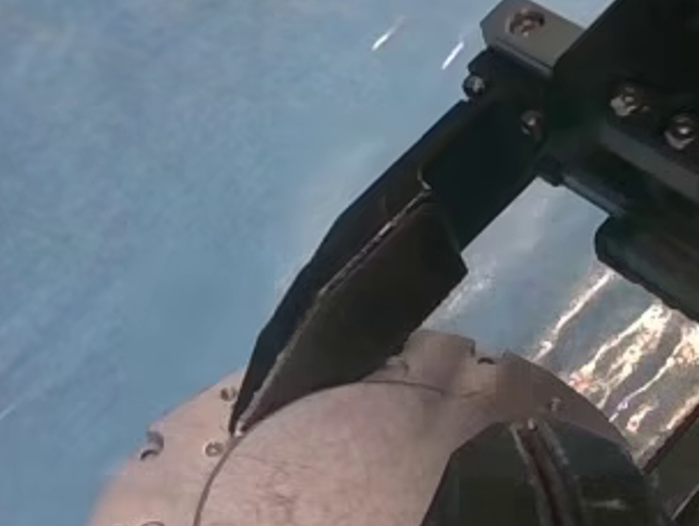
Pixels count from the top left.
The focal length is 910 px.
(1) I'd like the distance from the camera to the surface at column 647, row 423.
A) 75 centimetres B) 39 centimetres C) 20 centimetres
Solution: C
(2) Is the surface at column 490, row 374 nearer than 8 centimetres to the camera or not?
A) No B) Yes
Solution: A
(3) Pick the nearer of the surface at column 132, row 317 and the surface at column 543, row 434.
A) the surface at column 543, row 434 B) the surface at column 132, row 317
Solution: A
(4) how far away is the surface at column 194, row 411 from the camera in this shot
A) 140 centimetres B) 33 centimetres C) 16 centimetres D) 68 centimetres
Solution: C
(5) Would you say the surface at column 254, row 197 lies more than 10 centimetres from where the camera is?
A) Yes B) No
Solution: A
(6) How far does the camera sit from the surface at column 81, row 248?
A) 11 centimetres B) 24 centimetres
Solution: B
